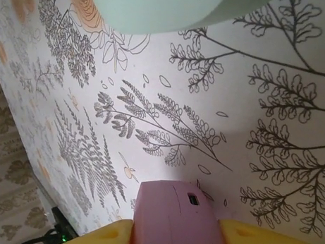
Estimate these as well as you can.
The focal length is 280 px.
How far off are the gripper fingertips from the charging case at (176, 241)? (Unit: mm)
Roughly 20 mm.
